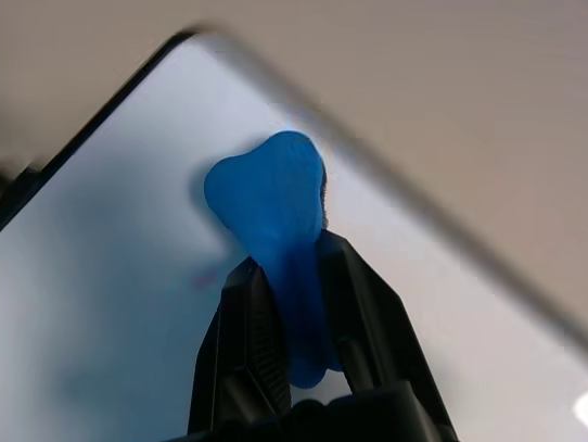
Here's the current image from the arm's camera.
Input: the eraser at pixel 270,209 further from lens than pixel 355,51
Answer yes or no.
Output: no
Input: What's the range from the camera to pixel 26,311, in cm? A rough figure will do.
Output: The camera is 16cm from pixel 26,311.
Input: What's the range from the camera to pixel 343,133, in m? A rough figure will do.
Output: Looks like 0.17m.
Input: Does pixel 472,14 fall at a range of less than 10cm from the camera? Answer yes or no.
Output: no
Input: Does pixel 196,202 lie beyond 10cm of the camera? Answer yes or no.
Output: yes
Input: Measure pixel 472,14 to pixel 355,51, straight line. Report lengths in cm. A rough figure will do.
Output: Just about 5cm.
